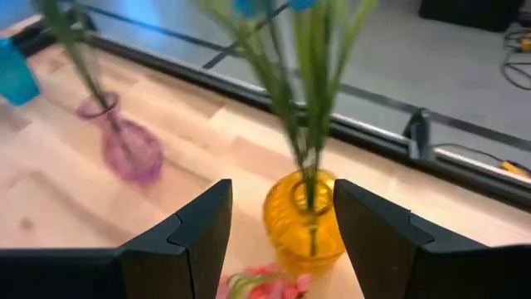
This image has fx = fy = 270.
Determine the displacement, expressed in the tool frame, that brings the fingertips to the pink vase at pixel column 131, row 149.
left by 15.0 cm; down by 4.7 cm; forward by 16.7 cm
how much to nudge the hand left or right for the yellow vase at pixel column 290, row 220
right by 0.8 cm
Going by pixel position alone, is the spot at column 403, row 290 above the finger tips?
nope
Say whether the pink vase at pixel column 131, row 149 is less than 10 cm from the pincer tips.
nope
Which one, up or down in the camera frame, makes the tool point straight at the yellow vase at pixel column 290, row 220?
down
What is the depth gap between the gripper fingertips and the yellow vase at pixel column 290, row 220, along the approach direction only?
6.1 cm
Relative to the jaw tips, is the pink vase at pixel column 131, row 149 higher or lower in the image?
higher
